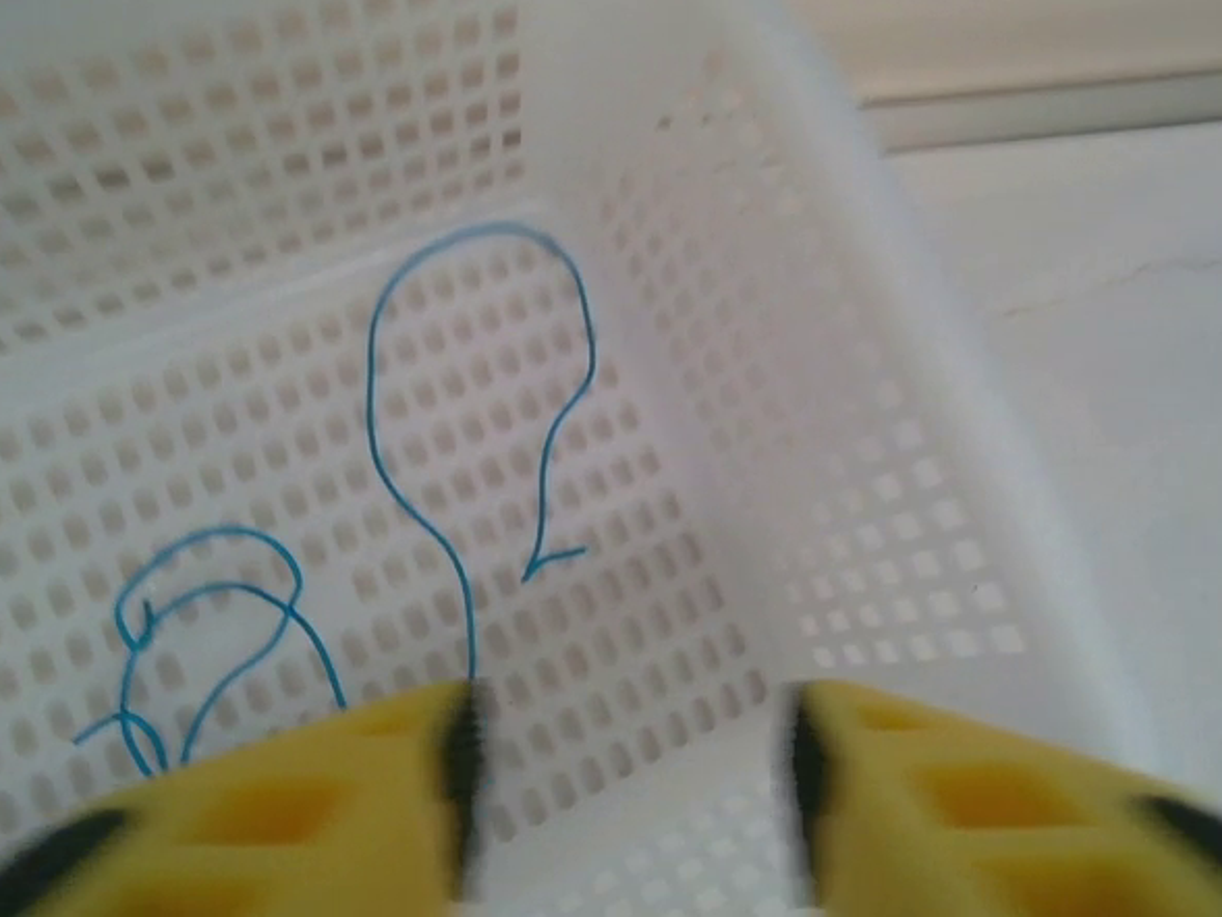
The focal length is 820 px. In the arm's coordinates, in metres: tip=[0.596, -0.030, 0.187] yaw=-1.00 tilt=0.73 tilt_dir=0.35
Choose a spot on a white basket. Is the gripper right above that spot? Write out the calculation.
White basket: at (220, 123)
Where the gripper would land: (534, 671)
Gap right in the picture ≈ -0.084 m
Gap up in the picture ≈ 0.131 m
Picture right, in the arm's axes = (cos(yaw), sin(yaw)) = (cos(-1.00), sin(-1.00)) = (0.540, -0.841)
Picture up, in the arm's axes = (-sin(yaw), cos(yaw)) = (0.841, 0.540)
Move = gap right × picture right + gap up × picture up = -0.084 × (0.540, -0.841) + 0.131 × (0.841, 0.540) = (0.065, 0.141) m
Goal = tip + move = (0.596, -0.030) + (0.065, 0.141) = (0.661, 0.111) m
Distance to move = √(0.065² + 0.141²) = 0.155 m
Lined up (within 0.02 m)? 0.155 ≥ 0.02, so no
